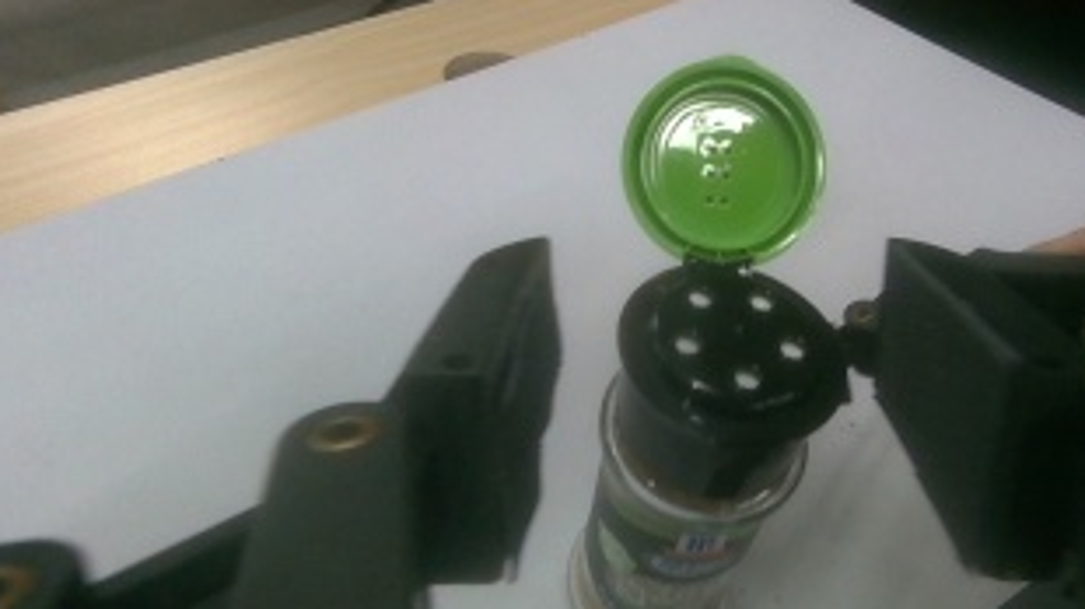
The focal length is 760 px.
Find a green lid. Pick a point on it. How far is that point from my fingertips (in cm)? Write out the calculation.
Where the fingertips would meet: pixel (709, 302), depth ≈ 11.4 cm
Green lid: pixel (722, 148), depth ≈ 15.4 cm
Forward = object depth - fingertip depth = 15.4 - 11.4 = 4.0 cm
Right of the fingertips ≈ 0.6 cm
Down from the fingertips ≈ -2.9 cm
Straight-line distance = √(forward² + right² + down²) = √(4.0² + 0.6² + (-2.9)²) = 5.0 cm
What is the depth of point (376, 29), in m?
0.428
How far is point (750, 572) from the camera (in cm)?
21.4
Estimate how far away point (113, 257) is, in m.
0.255
